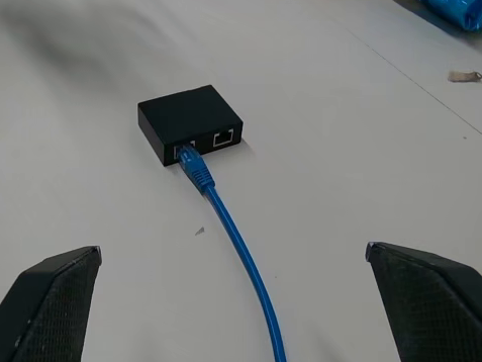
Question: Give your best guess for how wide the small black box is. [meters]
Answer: 0.056 meters

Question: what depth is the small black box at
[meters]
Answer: 0.249 meters

